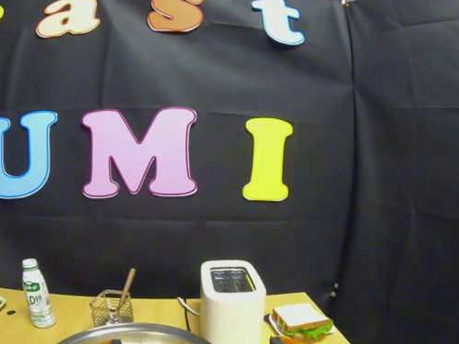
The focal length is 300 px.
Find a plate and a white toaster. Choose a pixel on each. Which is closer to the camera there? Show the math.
Plate: pixel (276, 328), depth ≈ 63.3 cm
White toaster: pixel (231, 304), depth ≈ 53.7 cm
Depths: 53.7 < 63.3
Closer: white toaster
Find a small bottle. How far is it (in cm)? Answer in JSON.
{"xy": [36, 294], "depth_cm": 62.4}
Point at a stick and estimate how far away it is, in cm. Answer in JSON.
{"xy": [128, 282], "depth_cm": 70.2}
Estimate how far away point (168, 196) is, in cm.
95.1
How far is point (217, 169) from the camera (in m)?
0.951
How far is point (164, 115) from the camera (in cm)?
90.5
